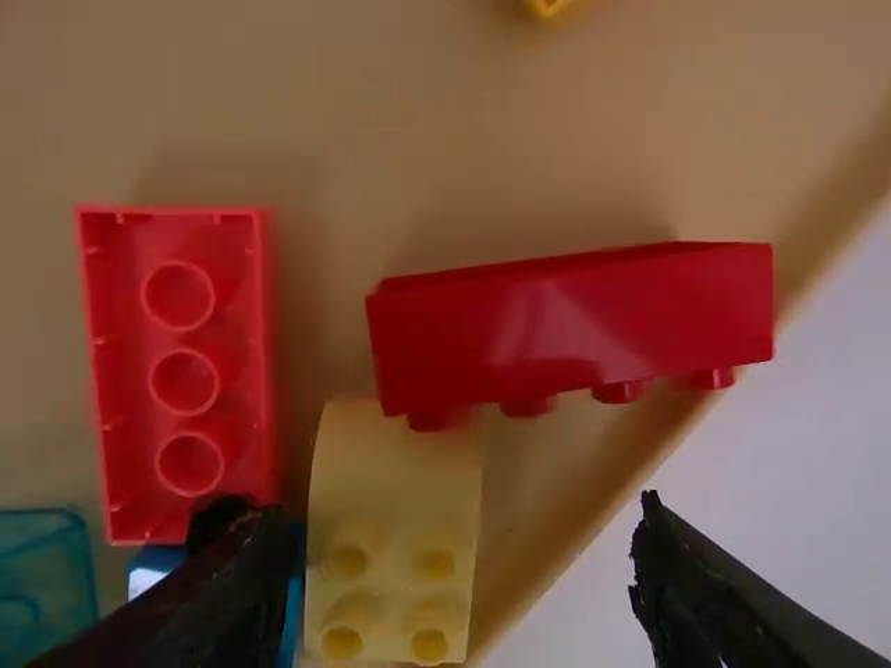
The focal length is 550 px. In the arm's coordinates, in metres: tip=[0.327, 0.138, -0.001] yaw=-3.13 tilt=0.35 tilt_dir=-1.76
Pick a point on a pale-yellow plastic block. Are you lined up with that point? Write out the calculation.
Pale-yellow plastic block: pixel (394, 507)
Where the gripper would land: (458, 523)
Offset right in the picture ≈ -0.011 m
Offset up in the picture ≈ 0.003 m
Picture right, in the arm's axes = (cos(yaw), sin(yaw)) = (cos(-3.13), sin(-3.13)) = (-1.000, -0.012)
Picture up, in the arm's axes = (-sin(yaw), cos(yaw)) = (0.012, -1.000)
Move = offset right · picture right + offset up · picture up = -0.011 · (-1.000, -0.012) + 0.003 · (0.012, -1.000) = (0.011, -0.003) m
New position = tip + move = (0.327, 0.138) + (0.011, -0.003) = (0.338, 0.135) m
Length of the move = √(0.011² + (-0.003)²) = 0.011 m
Lined up (within 0.02 m)? 0.011 < 0.02, so yes
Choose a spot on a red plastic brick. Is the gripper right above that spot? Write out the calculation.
Red plastic brick: pixel (577, 322)
Where the gripper would land: (458, 523)
Offset right in the picture ≈ 0.019 m
Offset up in the picture ≈ 0.037 m
Picture right, in the arm's axes = (cos(yaw), sin(yaw)) = (cos(-3.13), sin(-3.13)) = (-1.000, -0.012)
Picture up, in the arm's axes = (-sin(yaw), cos(yaw)) = (0.012, -1.000)
Move = offset right · picture right + offset up · picture up = 0.019 · (-1.000, -0.012) + 0.037 · (0.012, -1.000) = (-0.019, -0.037) m
New position = tip + move = (0.327, 0.138) + (-0.019, -0.037) = (0.308, 0.101) m
Length of the move = √((-0.019)² + (-0.037)²) = 0.042 m
Lined up (within 0.02 m)? 0.042 ≥ 0.02, so no
